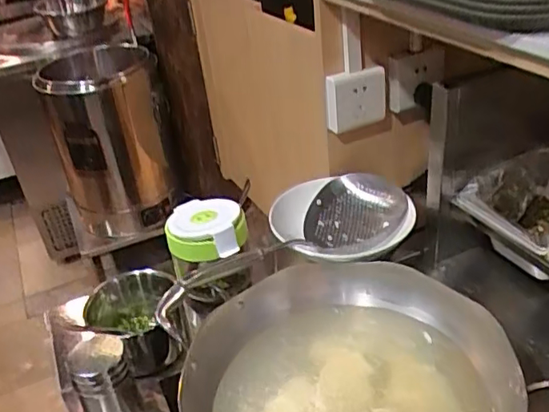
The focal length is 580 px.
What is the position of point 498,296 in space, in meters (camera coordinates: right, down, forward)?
(0.338, 0.136, 0.867)

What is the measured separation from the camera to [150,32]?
167.2cm

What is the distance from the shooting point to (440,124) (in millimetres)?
830

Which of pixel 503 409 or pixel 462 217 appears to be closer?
pixel 503 409

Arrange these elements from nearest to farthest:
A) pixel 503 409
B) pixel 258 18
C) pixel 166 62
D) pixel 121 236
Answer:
pixel 503 409 → pixel 258 18 → pixel 166 62 → pixel 121 236

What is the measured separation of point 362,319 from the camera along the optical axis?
782 millimetres

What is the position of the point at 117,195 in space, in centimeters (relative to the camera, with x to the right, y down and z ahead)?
(-47.6, -3.3, 174.1)

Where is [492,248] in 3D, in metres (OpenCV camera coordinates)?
(0.318, 0.062, 0.838)

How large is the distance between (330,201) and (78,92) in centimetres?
95.3

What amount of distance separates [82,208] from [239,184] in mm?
523

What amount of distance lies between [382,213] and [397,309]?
0.632 feet

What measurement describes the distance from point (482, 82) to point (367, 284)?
30.4 cm

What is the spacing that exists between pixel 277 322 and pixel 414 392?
191mm

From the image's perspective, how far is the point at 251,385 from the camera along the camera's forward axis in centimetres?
68.7

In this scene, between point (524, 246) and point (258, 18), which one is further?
point (258, 18)

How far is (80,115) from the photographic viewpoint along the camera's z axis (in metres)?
1.664

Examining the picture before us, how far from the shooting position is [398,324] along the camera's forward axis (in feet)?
2.510

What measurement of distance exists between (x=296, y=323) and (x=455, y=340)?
20.1 cm

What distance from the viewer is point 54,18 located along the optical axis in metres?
1.853

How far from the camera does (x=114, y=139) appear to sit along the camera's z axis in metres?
1.804

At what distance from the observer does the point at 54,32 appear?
1.874m

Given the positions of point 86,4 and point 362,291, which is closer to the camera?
point 362,291

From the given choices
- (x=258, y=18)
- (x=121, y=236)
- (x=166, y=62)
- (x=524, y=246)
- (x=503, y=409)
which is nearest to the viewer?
(x=503, y=409)
